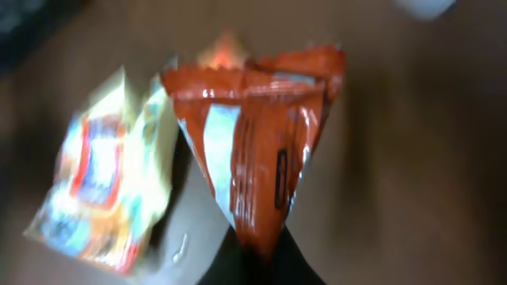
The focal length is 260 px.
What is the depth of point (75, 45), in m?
0.303
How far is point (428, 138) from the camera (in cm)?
25.7
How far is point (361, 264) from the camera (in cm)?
25.6
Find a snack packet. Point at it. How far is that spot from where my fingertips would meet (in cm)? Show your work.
Where the fingertips would meet: pixel (250, 235), depth: about 9.5 cm
Snack packet: pixel (104, 205), depth: about 24.4 cm
Ahead = object depth - fingertip depth = 24.4 - 9.5 = 14.9 cm
Right of the fingertips: about -13.9 cm
Down from the fingertips: about 2.6 cm
Distance = sqrt(ahead^2 + right^2 + down^2) = sqrt(14.9^2 + (-13.9)^2 + 2.6^2) = 20.5 cm
